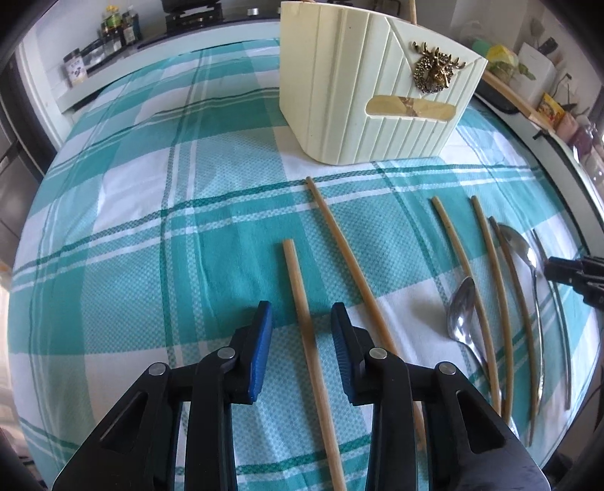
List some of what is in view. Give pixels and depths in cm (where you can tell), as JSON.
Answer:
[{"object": "long spoon", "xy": [522, 246]}, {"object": "teal checked tablecloth", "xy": [150, 226], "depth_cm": 14.3}, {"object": "small spoon", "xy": [462, 313], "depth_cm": 10.9}, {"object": "cream ribbed utensil holder", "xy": [362, 90], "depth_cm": 11.7}]

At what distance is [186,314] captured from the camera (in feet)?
0.387

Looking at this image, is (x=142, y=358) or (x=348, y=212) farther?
(x=348, y=212)

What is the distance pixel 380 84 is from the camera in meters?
0.114

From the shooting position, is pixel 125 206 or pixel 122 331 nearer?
pixel 122 331

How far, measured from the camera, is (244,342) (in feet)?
0.290

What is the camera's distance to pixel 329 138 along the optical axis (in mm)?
153

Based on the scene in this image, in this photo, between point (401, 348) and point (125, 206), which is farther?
point (125, 206)

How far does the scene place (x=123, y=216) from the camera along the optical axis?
0.146 m

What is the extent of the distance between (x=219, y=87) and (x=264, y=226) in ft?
0.789

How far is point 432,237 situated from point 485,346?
9.0 centimetres

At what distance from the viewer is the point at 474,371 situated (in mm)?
106

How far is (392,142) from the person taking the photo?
0.166 meters

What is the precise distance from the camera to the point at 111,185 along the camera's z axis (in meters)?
0.160

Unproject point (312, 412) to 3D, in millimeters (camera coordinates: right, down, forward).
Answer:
(6, 83, 99)

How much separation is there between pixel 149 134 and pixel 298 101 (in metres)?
0.169

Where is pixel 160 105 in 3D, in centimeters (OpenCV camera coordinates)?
(-18.8, -19.5, 22.7)

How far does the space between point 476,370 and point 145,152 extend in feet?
1.089
